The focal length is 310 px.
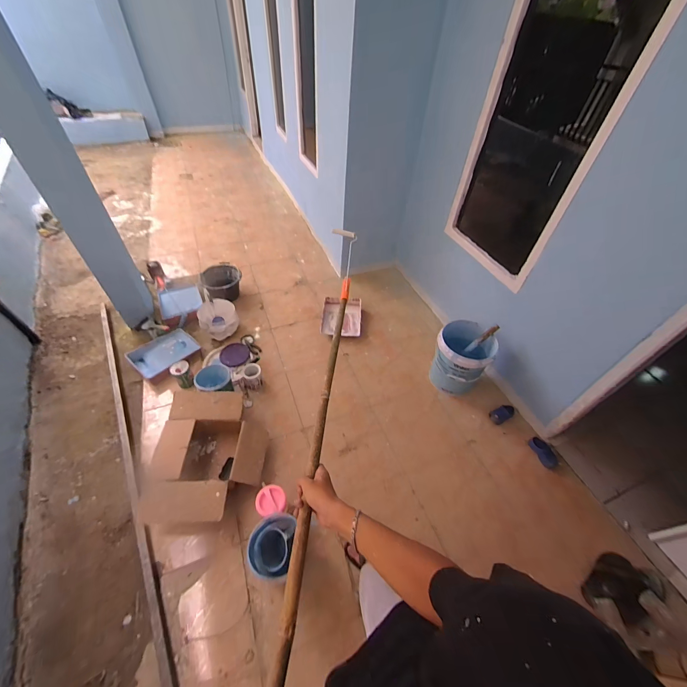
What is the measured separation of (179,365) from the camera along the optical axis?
5.738 feet

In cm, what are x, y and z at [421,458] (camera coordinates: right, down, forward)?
(41.6, 60.6, 163.2)

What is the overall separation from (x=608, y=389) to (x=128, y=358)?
2.570 metres

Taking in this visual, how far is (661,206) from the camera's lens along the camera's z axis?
3.197 feet

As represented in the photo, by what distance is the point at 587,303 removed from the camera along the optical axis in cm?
129.2

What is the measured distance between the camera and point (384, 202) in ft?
7.667

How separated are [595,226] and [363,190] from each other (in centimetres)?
160.1

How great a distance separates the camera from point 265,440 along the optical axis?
1.551 metres

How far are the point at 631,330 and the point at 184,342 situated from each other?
2.284 meters

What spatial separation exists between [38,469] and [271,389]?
1.164 meters

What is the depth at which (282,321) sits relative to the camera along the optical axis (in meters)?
2.219

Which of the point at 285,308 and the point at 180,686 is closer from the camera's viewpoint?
the point at 180,686

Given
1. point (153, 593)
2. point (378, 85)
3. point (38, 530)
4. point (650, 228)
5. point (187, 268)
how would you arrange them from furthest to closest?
1. point (187, 268)
2. point (378, 85)
3. point (38, 530)
4. point (153, 593)
5. point (650, 228)

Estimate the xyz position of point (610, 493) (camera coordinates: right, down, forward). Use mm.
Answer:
(1283, 720, 1482)

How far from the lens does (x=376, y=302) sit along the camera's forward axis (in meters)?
2.303

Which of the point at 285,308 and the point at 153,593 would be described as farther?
the point at 285,308

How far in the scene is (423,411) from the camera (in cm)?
178.8

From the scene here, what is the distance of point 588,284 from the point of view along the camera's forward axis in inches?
50.46

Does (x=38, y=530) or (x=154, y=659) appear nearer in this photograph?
(x=154, y=659)

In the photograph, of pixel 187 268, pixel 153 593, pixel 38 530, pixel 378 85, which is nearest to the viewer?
pixel 153 593

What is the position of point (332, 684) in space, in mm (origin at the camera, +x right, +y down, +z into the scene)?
(-17, 574, 526)

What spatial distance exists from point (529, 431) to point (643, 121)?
1432 mm

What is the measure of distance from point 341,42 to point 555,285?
1699 mm
